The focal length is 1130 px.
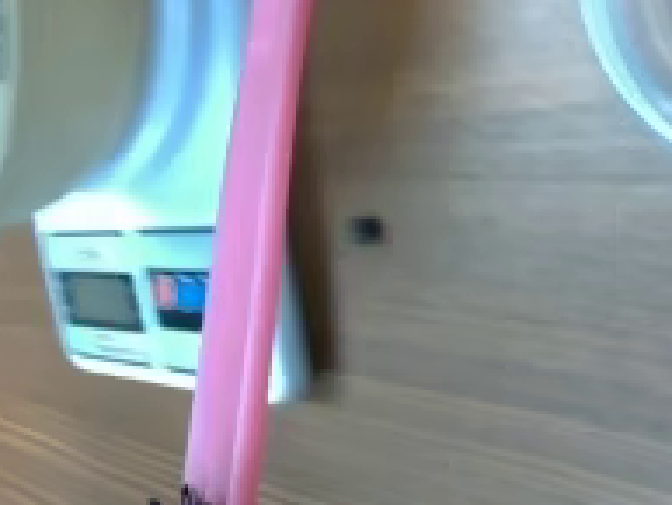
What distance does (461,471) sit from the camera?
1.134 feet

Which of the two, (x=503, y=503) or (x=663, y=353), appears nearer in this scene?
(x=663, y=353)

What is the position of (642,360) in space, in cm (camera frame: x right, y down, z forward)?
(7.5, 2.6, 29.3)

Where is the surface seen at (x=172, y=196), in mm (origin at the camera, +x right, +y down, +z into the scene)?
(-59, -20, 398)

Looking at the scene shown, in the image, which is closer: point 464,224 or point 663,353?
point 663,353

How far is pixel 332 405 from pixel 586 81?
0.488ft

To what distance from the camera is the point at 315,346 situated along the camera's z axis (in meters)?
0.389

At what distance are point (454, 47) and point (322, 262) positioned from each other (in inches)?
3.65

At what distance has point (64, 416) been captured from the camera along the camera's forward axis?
0.540 m

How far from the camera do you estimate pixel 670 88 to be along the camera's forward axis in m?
0.194

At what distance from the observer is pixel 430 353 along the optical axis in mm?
348

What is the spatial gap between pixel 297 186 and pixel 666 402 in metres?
0.145

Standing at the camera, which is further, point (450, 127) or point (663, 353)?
point (450, 127)

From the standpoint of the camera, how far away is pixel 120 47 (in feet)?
1.129

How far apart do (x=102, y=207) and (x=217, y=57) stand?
0.098m

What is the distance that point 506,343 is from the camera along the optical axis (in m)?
0.325

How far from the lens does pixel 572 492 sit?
31.7 centimetres

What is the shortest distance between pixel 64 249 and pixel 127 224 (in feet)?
0.185

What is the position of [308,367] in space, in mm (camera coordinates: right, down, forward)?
(-11, 39, 392)

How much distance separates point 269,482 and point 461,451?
0.334 feet

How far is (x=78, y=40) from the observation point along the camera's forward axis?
32.8cm
